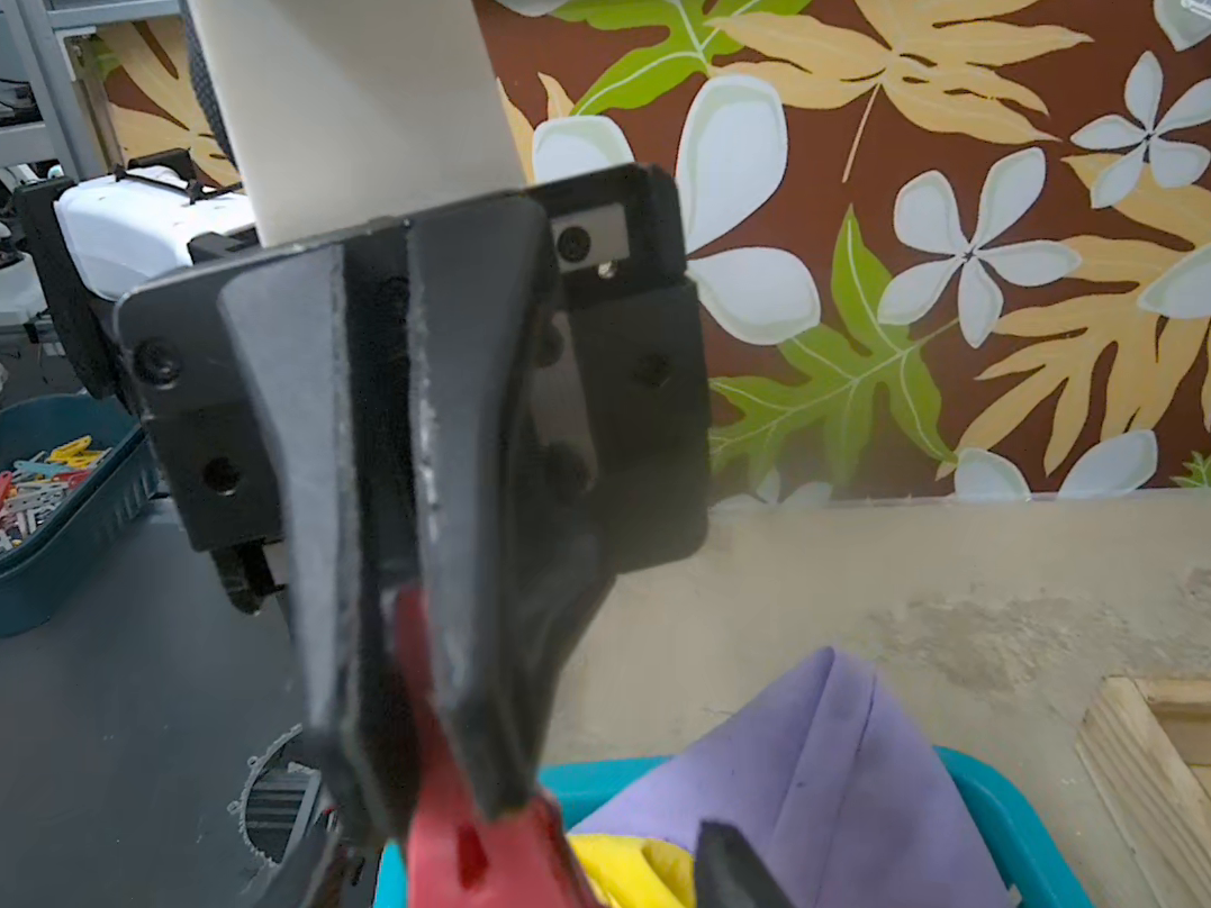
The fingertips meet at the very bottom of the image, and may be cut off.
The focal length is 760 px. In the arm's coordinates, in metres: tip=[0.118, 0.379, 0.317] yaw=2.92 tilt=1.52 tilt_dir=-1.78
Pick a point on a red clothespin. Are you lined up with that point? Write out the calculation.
Red clothespin: at (491, 899)
Going straight down, the gripper lands at: (519, 870)
Offset right in the image: about -0.002 m
Offset up in the image: about -0.011 m
Image right, in the arm's axes = (cos(yaw), sin(yaw)) = (cos(2.92), sin(2.92)) = (-0.976, 0.220)
Image up, in the arm's axes = (-sin(yaw), cos(yaw)) = (-0.220, -0.976)
Move = offset right * image right + offset up * image up = -0.002 * (-0.976, 0.220) + (-0.011) * (-0.220, -0.976) = (0.004, 0.010) m
Goal = tip + move = (0.118, 0.379) + (0.004, 0.010) = (0.122, 0.389) m
Length of the move = sqrt(0.004^2 + 0.010^2) = 0.011 m
Lined up (within 0.02 m)? 0.011 < 0.02, so yes
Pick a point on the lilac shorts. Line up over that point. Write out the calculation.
Lilac shorts: at (843, 819)
Going straight down, the gripper lands at: (519, 870)
Offset right in the image: about 0.107 m
Offset up in the image: about 0.126 m
Image right, in the arm's axes = (cos(yaw), sin(yaw)) = (cos(2.92), sin(2.92)) = (-0.976, 0.220)
Image up, in the arm's axes = (-sin(yaw), cos(yaw)) = (-0.220, -0.976)
Move = offset right * image right + offset up * image up = 0.107 * (-0.976, 0.220) + 0.126 * (-0.220, -0.976) = (-0.132, -0.099) m
Goal = tip + move = (0.118, 0.379) + (-0.132, -0.099) = (-0.014, 0.280) m
Length of the move = sqrt((-0.132)^2 + (-0.099)^2) = 0.165 m
Lined up already (within 0.02 m)? 0.165 >= 0.02, so no
